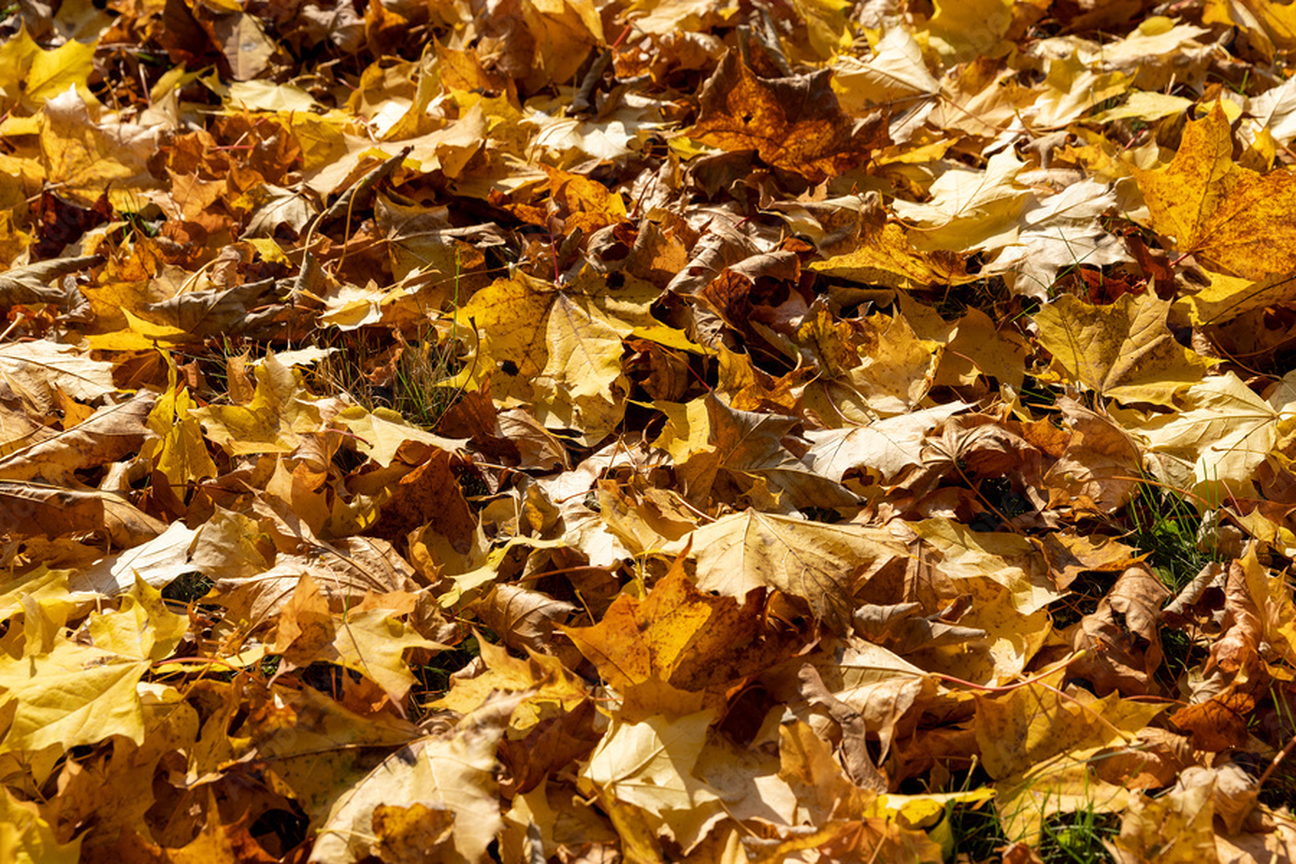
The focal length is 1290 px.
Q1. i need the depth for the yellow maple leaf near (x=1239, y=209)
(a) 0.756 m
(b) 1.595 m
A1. (a) 0.756 m

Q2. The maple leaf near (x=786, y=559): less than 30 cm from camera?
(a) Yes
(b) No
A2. (b) No

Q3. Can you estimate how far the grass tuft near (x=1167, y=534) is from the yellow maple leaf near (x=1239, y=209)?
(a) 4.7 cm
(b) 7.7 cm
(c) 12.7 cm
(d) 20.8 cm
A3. (d) 20.8 cm

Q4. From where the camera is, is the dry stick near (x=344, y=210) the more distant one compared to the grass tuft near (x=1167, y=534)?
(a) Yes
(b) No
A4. (a) Yes

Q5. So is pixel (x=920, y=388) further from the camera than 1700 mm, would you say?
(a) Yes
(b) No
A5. (b) No

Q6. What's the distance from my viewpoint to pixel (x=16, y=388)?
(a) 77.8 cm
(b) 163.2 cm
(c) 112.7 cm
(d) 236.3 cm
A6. (a) 77.8 cm

